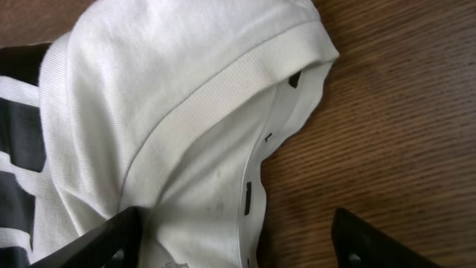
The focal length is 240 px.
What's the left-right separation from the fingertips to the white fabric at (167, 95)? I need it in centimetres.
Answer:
2.6 to the left
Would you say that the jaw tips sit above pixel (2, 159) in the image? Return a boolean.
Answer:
False
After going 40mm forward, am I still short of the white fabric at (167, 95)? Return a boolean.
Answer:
False
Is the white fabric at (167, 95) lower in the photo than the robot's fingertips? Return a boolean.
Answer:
False
